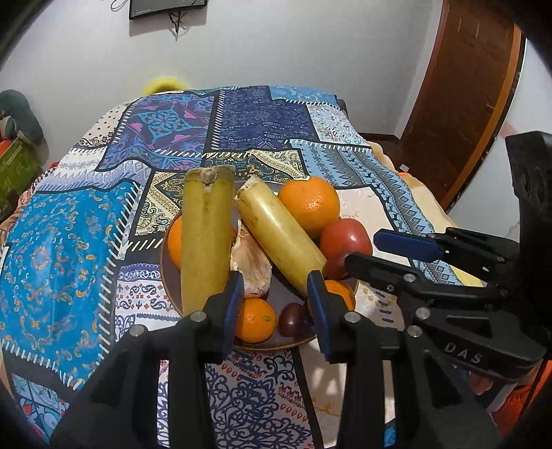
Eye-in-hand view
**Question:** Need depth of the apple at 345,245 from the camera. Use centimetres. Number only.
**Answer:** 17.0

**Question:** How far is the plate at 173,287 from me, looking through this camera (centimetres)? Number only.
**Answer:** 15.8

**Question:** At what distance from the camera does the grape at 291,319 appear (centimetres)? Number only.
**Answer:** 14.3

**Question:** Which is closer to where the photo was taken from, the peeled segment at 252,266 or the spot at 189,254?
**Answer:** spot at 189,254

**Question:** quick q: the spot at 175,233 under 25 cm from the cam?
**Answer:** Yes

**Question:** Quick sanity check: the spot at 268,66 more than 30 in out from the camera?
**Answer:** Yes

